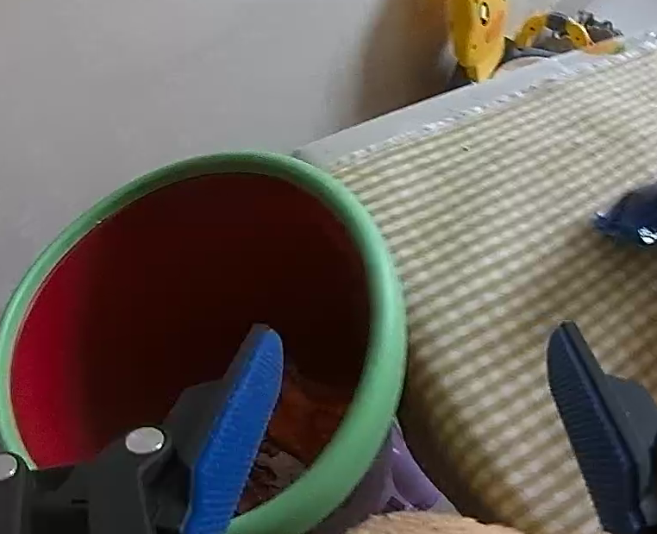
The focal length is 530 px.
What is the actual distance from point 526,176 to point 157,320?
0.971ft

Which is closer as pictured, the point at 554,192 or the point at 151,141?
the point at 554,192

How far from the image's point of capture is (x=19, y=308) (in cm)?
29.5

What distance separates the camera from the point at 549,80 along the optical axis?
375 millimetres

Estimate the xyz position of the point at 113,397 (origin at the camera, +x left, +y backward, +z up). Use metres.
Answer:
(0.170, -0.383, -0.104)

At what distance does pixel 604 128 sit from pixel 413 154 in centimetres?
14.5

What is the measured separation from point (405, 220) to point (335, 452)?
0.154 m

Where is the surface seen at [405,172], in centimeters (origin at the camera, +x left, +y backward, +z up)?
(-5.0, -34.2, 6.2)

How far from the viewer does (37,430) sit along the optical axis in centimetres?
27.0

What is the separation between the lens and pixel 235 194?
0.342 meters

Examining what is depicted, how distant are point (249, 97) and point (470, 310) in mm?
416

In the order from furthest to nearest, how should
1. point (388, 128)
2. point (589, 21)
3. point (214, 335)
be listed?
point (589, 21)
point (214, 335)
point (388, 128)

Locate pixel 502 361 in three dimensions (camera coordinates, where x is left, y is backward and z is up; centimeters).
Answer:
(-8.7, -25.9, -5.0)

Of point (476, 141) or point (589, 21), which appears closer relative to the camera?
point (476, 141)

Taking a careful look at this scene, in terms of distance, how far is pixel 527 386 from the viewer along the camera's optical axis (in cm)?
24.8

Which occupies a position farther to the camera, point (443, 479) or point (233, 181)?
point (233, 181)

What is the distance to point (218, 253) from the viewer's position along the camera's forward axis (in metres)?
0.381

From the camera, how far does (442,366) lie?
263 millimetres

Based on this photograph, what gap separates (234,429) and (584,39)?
940 millimetres

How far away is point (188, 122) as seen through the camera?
544 millimetres

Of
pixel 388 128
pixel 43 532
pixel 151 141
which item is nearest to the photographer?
pixel 43 532

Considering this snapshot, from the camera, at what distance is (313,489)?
21.3cm

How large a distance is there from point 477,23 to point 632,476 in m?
0.745
